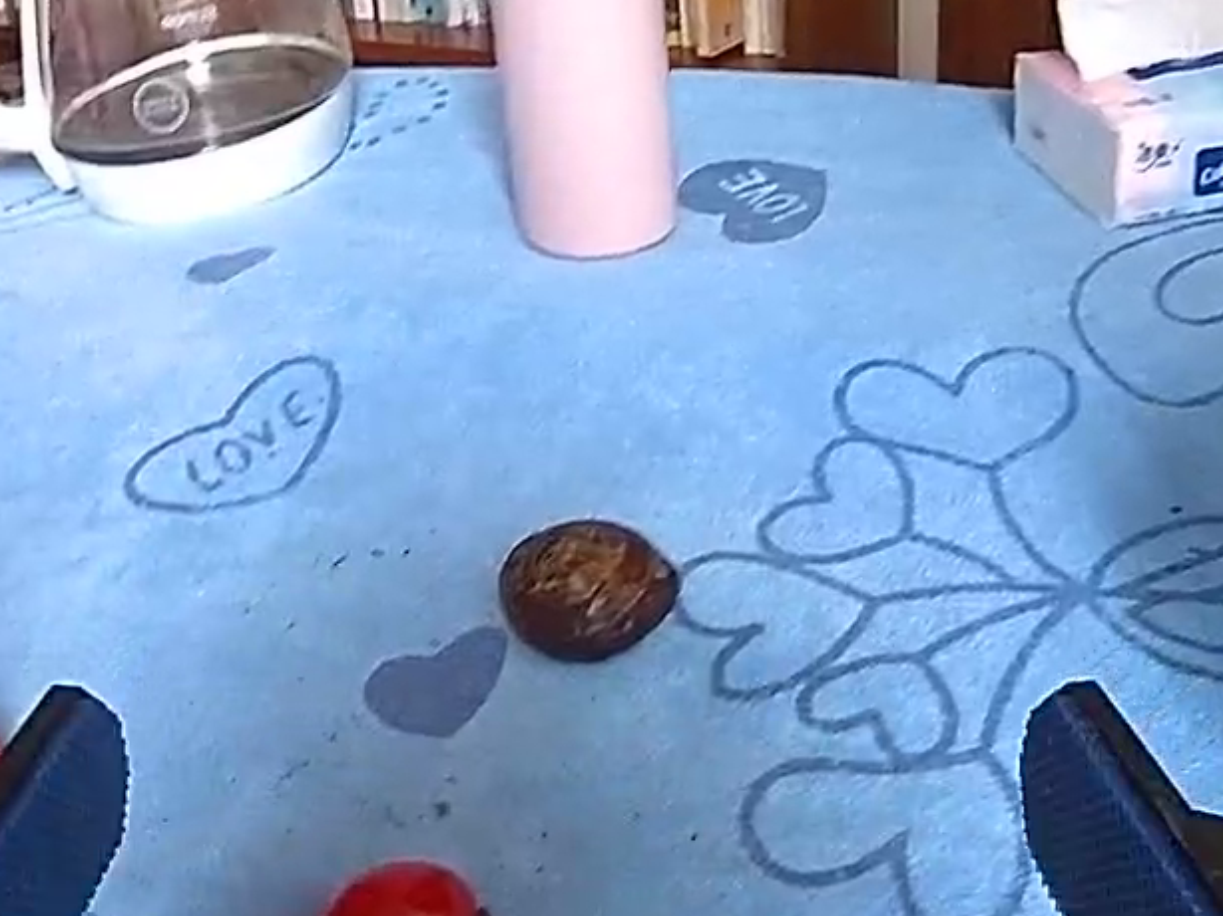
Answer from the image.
Question: Scanning upward from the bottom edge of the image, which of the dark fruit at [586, 590] or the pink flask do you hit last?
[1] the dark fruit
[2] the pink flask
Answer: 2

Question: Which side of the photo, top or bottom, should a crop start from so that the dark fruit at [586, 590] disappears before the pink flask?
[1] top
[2] bottom
Answer: 2

Question: If this were one lens of a stereo pair, which would show the smaller disparity between left and right images: the dark fruit at [586, 590] or the pink flask?
[1] the pink flask
[2] the dark fruit
Answer: 1

Question: If both were the same real size, which would look bigger in the photo: the pink flask or the dark fruit at [586, 590]?
[1] the pink flask
[2] the dark fruit
Answer: 2

Question: Would the dark fruit at [586, 590] fit inside a box that only just holds the tissue box at [1174, 132]?
[1] yes
[2] no
Answer: 1

